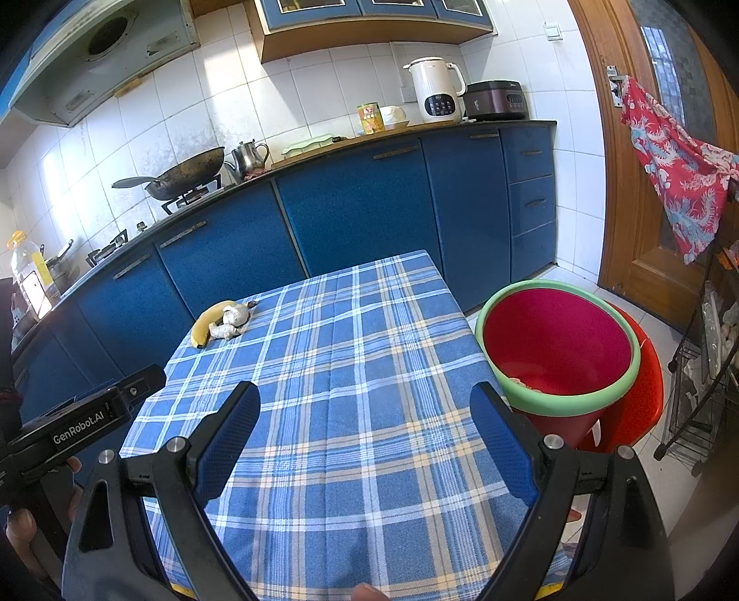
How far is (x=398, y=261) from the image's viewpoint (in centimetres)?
55.9

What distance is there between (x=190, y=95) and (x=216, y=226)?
790 millimetres

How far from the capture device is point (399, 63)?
1.031 m

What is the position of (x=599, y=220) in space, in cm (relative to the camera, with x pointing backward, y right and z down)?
(-94.5, 108.0, -39.9)

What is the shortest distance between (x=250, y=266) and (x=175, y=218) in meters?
0.263

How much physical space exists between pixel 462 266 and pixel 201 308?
93.4cm

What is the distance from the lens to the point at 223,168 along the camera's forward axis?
3.275 feet

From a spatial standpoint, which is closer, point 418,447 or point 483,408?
point 483,408

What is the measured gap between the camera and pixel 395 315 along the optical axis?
1.344 feet

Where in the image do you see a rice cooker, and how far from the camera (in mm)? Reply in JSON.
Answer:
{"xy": [494, 101], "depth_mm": 949}

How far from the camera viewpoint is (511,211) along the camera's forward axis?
1038mm

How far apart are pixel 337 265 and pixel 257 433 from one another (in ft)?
2.080

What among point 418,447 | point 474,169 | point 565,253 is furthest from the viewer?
point 565,253

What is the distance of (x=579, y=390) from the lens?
400mm

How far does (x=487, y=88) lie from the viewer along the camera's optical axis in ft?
3.022

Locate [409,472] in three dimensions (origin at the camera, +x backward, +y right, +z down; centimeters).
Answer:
(-21.4, 3.7, 14.5)

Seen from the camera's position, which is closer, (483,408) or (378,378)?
(483,408)

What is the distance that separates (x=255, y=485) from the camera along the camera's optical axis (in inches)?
9.03
